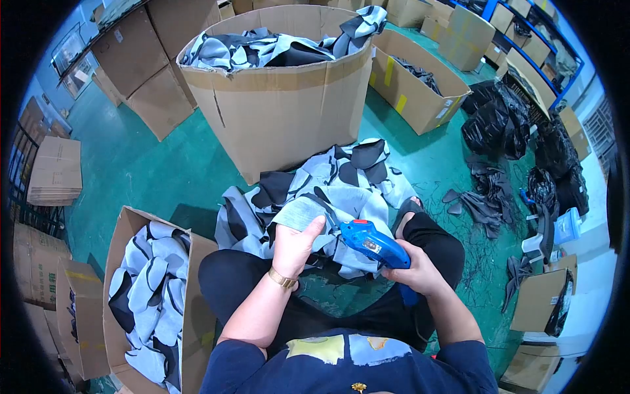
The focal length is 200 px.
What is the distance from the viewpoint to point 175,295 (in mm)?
506

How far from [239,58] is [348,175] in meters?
0.63

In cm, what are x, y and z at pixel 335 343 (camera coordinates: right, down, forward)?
(3.2, 22.3, 26.4)

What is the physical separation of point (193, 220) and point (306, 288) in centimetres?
62.2

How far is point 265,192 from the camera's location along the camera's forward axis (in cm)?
77.5

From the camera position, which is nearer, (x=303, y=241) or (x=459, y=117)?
(x=303, y=241)

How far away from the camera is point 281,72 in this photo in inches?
14.30

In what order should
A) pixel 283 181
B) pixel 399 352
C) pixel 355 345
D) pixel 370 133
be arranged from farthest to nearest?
pixel 370 133 > pixel 283 181 > pixel 355 345 > pixel 399 352

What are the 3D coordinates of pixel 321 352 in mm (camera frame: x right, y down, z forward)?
(9, 220, 238)

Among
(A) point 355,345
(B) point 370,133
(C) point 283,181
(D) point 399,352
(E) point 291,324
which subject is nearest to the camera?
(D) point 399,352

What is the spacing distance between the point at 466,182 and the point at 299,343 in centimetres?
115.9

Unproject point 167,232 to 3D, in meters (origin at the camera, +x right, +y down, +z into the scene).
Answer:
(-0.528, 0.101, 0.574)

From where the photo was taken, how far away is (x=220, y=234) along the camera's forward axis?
71.4 cm

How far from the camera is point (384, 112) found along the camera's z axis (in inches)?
41.15

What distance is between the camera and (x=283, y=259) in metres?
0.31

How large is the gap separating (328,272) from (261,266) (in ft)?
1.42

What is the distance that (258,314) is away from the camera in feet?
0.96

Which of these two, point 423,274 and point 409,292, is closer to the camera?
point 423,274

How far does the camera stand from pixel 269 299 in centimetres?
30.0

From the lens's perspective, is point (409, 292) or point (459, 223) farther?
point (459, 223)

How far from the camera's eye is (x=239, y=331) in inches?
11.23

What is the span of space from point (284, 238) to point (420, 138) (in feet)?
3.39

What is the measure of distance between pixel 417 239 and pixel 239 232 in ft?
2.09
